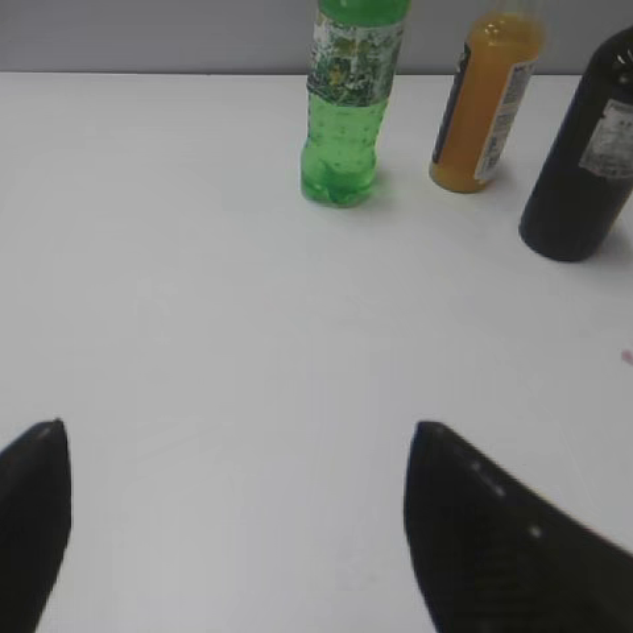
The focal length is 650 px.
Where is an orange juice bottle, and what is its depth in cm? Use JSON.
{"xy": [504, 45], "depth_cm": 41.8}
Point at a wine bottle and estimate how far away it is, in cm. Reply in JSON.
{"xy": [592, 170], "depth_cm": 39.4}
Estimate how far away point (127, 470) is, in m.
0.336
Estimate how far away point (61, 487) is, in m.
0.113
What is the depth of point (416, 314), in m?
0.410
